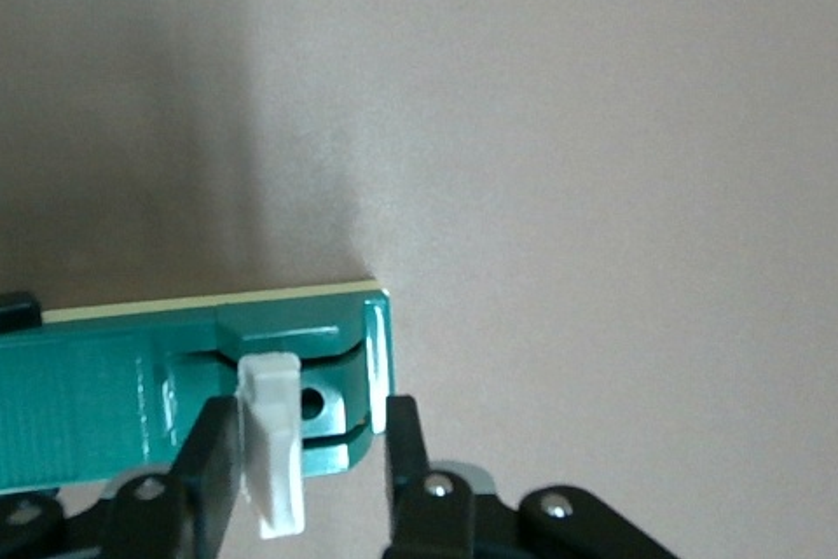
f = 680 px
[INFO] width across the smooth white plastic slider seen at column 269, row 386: 0.6 inches
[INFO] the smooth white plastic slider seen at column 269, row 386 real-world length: 1.7 inches
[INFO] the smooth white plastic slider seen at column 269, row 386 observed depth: 6.3 inches
